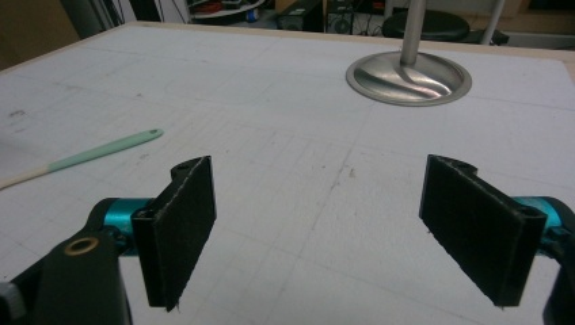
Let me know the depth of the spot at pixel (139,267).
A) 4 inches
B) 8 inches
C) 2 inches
B
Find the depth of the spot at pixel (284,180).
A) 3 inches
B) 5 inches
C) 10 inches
C
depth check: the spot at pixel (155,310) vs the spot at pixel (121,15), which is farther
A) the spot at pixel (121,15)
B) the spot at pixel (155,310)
A
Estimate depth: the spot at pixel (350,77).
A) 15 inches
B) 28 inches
A
